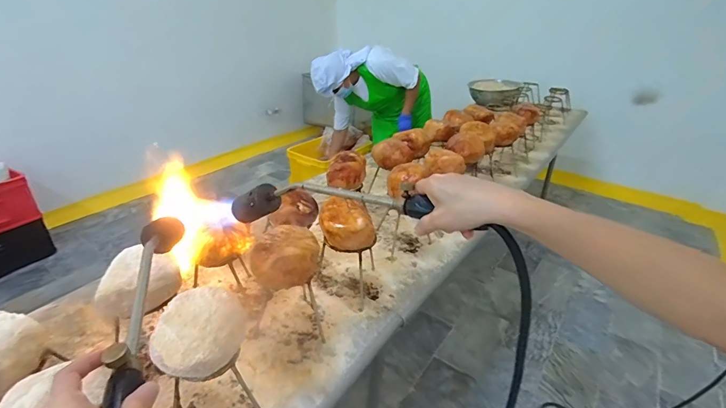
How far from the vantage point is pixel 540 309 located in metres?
2.063

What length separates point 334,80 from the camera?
2216 mm

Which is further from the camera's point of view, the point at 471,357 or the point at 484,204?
the point at 471,357

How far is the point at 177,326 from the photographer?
52.9 centimetres

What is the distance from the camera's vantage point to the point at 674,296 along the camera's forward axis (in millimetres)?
292

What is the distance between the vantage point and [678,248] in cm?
29.1

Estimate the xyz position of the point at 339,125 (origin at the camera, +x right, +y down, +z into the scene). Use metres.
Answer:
(-0.167, -0.567, 2.669)

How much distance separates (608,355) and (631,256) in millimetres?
1792

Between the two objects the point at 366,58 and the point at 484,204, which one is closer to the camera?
the point at 484,204

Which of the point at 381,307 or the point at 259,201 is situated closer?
the point at 259,201

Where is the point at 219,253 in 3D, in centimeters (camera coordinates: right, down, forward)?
(-28.0, 9.6, 72.7)

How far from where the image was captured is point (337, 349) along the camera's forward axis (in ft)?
2.489

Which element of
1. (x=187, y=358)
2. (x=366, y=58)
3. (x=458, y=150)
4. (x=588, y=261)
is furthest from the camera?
(x=366, y=58)

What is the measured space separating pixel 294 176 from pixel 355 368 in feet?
5.487

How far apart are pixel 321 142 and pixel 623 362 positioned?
2.224 meters

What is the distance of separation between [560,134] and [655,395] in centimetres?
150.9

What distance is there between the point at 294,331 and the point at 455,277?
1.576 m

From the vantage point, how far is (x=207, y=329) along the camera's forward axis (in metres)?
0.530

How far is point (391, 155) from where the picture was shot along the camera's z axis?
1215 mm

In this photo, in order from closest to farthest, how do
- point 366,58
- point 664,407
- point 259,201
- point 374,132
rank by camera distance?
point 259,201 → point 664,407 → point 366,58 → point 374,132

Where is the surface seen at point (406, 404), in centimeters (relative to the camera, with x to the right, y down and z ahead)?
(17.1, 79.2, 147.5)

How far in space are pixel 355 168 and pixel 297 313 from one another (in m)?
0.421

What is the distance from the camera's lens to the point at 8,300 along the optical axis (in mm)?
1990
